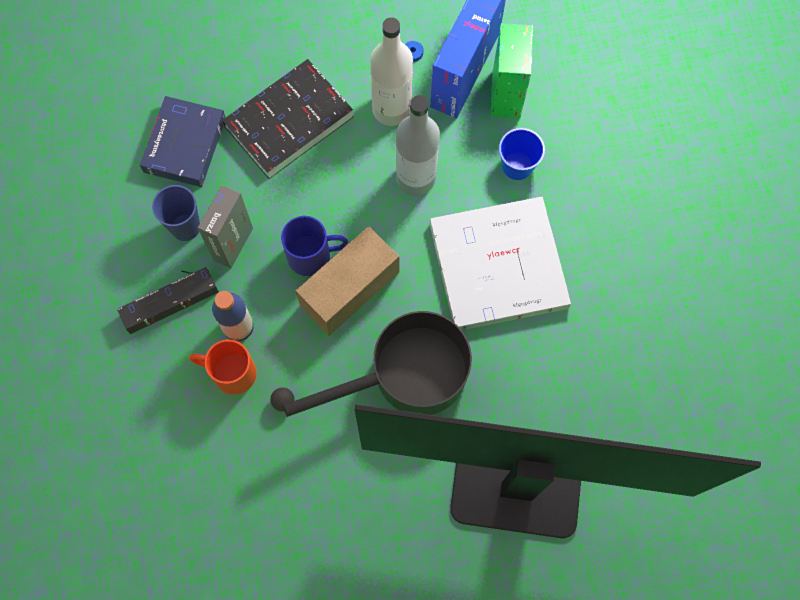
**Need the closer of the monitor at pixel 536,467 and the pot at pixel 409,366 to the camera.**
The monitor.

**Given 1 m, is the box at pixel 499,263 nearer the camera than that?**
Nope.

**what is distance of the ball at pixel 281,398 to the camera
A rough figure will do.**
Roughly 1.9 m.

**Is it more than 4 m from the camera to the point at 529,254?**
Nope.

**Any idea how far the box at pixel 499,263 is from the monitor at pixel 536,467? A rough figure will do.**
Roughly 0.5 m.

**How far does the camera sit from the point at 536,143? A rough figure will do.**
Roughly 2.0 m.

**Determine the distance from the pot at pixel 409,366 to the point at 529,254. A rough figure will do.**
Roughly 0.3 m.

